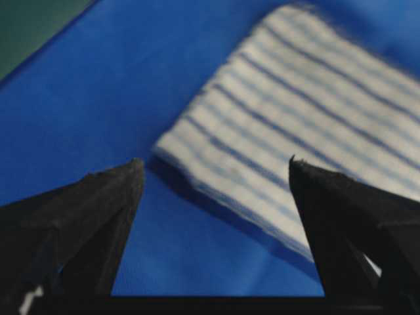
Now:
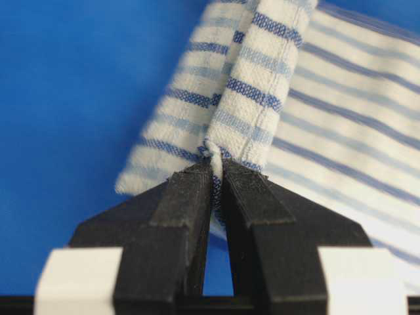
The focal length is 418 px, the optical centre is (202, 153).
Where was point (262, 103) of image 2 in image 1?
[401, 160]
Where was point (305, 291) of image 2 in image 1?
on the gripper
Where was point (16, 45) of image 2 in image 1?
[157, 61]
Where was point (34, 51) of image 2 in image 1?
[173, 70]
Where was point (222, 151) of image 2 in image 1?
moved
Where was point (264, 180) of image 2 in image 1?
moved
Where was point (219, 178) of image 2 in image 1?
moved
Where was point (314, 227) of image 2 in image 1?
on the gripper
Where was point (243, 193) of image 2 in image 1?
on the gripper
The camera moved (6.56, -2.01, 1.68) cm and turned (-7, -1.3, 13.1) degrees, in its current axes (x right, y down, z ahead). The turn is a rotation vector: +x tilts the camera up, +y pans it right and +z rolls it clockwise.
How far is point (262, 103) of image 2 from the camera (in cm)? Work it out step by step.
Match in image 1: (401, 160)
Lens distortion: small
Corrected for the turn = (401, 160) rotated by (7, 1.3, -13.1) degrees = (406, 61)
Parallax in x = 406 - 262 = 144 px
Pixels from centre = 406 - 202 = 204 px
Depth = (focal length * move right - pixels from centre * move ahead) / parallax = (418 * 6.56 - 204 * 1.68) / 144 = (2742.08 - 342.72) / 144 = 2399.36 / 144 = 16.7 cm
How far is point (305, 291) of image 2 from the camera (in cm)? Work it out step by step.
Match in image 1: it moves with the camera, so can't triangulate
Depth by eye ≈ 7.0 cm
